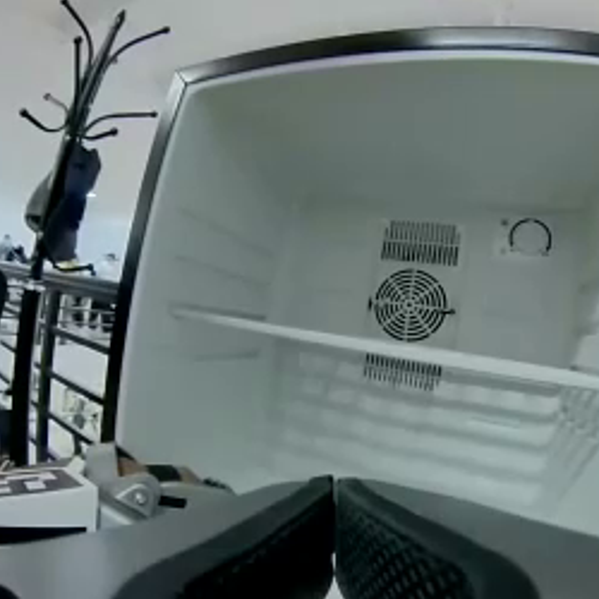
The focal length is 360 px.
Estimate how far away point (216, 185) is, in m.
0.365
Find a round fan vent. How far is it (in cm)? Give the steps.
Location: (410, 305)
Opposite edges: (385, 280), (435, 331)
Apparent size = √((435 − 385)² + (331 − 280)²) = 71 px
Actual size ≈ 8.6 cm
Depth = focal length × actual size ÷ apparent size = 360 × 8.6 ÷ 71 = 43.6 cm
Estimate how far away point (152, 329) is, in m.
0.315
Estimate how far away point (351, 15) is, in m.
2.825
